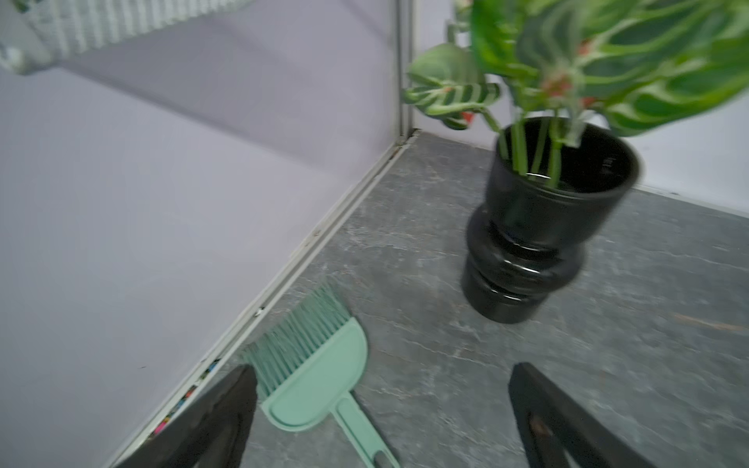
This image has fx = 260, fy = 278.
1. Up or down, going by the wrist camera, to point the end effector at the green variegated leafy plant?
Up
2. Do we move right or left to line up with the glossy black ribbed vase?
Right
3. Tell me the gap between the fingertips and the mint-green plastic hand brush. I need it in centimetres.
Roughly 20.6 cm
